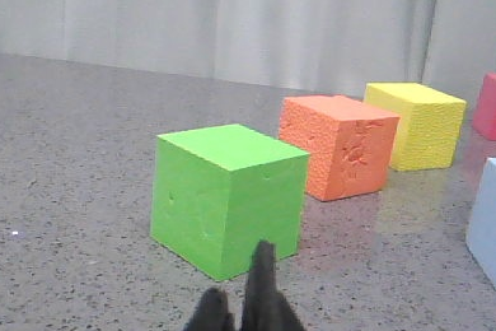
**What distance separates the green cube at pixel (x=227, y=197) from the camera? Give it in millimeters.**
303 mm

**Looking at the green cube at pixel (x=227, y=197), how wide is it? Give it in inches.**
3.2 in

